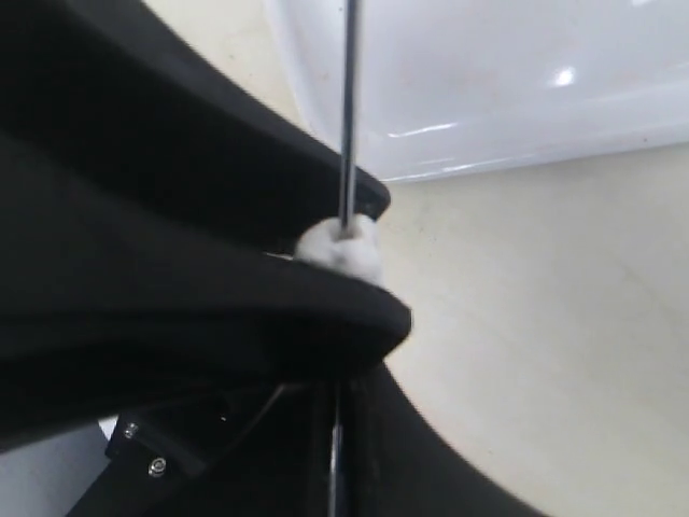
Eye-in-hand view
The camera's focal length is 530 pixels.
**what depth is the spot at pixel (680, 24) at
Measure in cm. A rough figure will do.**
Its depth is about 15 centimetres.

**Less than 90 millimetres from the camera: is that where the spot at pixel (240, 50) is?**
No.

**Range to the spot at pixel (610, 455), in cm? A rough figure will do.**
24 centimetres, roughly.

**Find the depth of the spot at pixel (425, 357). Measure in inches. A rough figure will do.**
10 inches, roughly.

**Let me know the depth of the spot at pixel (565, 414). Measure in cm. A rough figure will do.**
It's 23 centimetres away.

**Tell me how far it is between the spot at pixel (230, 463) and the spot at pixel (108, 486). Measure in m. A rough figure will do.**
Approximately 0.28 metres.

